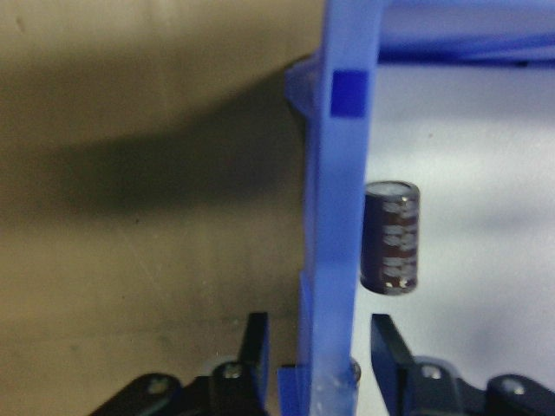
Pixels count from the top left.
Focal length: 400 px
the point at <237, 399> distance from lens - 3.9 inches
the point at <156, 384> camera depth - 4.1 inches
the point at <204, 390> distance from lens - 4.2 inches
the point at <381, 373> or the point at <208, 248> in front - the point at <381, 373>
more remote of the point at <395, 387> and the point at <365, 399> - the point at <365, 399>
the point at <237, 399> → the point at <156, 384> length - 0.9 inches
